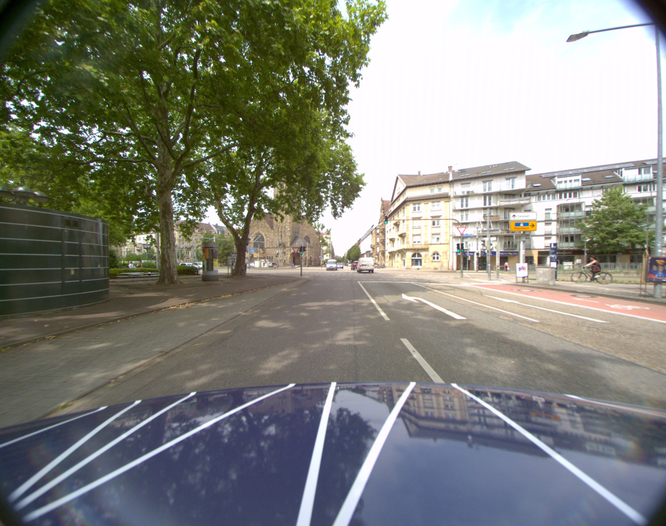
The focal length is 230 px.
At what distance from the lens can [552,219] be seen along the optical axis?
147 ft

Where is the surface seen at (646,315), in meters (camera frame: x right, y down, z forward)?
(9.56, 1.51, 7.16)

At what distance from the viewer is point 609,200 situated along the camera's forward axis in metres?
37.9

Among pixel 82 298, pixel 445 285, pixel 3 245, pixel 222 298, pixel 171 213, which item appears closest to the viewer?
pixel 3 245

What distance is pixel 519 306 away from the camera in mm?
8693

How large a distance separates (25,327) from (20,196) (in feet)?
16.6

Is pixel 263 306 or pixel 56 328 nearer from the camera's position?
pixel 56 328

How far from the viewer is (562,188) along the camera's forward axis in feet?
146

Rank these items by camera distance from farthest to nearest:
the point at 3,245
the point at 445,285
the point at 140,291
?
the point at 445,285
the point at 140,291
the point at 3,245

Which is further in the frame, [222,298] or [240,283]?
[240,283]

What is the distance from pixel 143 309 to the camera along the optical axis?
790 cm

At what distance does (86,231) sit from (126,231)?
12.9 m

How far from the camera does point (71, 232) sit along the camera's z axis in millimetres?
6634

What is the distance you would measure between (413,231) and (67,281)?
52407 millimetres

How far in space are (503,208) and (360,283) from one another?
44.3 m

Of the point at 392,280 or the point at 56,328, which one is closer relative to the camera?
the point at 56,328

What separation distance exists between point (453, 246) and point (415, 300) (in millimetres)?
44857

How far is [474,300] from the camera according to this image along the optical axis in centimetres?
973

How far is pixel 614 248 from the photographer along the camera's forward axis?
37.6 m

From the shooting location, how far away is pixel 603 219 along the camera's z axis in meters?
36.4

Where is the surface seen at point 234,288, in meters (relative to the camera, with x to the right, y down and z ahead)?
(-5.80, 1.33, 13.64)

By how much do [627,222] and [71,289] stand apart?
63106 millimetres

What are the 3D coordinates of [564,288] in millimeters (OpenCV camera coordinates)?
(12135, 1195, 12304)
